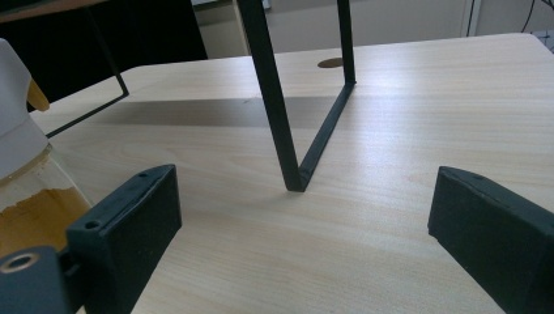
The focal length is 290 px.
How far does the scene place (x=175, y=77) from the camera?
0.710 m

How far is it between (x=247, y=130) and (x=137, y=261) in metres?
0.333

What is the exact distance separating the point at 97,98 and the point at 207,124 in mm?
419

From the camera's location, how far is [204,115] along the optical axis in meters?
0.472

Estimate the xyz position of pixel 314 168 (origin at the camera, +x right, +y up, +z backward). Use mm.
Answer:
(39, -11, -292)

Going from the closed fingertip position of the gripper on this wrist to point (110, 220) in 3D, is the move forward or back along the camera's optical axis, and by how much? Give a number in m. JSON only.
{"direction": "back", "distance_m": 0.050}

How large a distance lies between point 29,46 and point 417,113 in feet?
4.197

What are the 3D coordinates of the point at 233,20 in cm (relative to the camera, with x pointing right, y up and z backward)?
(-24.0, 75.5, -156.6)

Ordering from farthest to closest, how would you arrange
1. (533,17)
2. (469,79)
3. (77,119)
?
(533,17) > (77,119) > (469,79)

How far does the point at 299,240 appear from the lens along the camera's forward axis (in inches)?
8.80

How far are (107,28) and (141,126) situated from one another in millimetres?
932

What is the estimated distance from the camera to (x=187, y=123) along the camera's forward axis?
457 millimetres

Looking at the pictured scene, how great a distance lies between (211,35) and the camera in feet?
5.581

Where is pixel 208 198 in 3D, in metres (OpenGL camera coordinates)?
(-0.069, -0.042, -0.288)

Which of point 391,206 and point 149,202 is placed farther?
point 391,206

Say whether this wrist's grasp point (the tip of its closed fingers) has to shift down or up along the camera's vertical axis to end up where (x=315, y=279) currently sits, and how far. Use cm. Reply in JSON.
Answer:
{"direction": "down", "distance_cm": 7.7}

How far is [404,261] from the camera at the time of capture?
0.192 m

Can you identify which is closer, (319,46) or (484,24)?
(484,24)

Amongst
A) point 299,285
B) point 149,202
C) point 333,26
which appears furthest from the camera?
point 333,26

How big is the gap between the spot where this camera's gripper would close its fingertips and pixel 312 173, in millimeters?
180

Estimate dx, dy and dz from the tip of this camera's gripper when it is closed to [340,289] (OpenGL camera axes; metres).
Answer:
(0.033, -0.080, -0.072)

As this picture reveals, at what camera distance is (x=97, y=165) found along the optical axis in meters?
0.395

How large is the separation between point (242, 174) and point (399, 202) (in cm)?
16.0

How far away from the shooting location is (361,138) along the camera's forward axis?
32.7 cm

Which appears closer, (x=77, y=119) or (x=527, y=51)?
(x=527, y=51)

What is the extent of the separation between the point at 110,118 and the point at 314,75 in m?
0.401

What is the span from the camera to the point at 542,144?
26.3 centimetres
